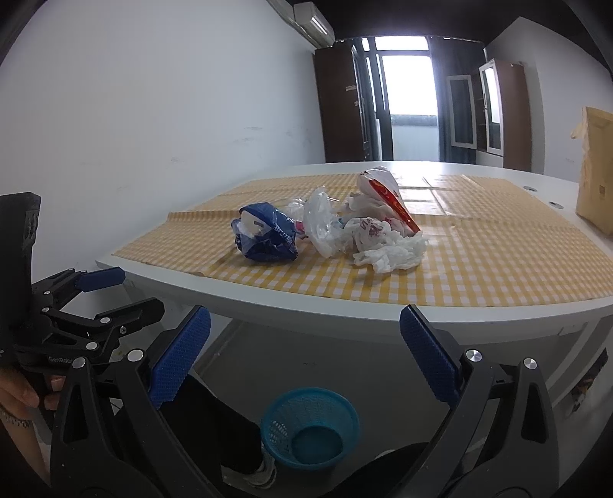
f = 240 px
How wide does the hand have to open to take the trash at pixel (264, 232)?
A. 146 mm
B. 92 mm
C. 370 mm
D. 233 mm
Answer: B. 92 mm
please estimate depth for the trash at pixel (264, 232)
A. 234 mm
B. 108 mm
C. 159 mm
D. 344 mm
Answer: D. 344 mm
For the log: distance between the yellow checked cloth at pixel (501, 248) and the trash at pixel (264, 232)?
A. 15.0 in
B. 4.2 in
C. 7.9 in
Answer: A. 15.0 in
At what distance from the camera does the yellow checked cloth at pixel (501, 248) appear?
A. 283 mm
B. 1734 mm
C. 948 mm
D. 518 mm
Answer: A. 283 mm
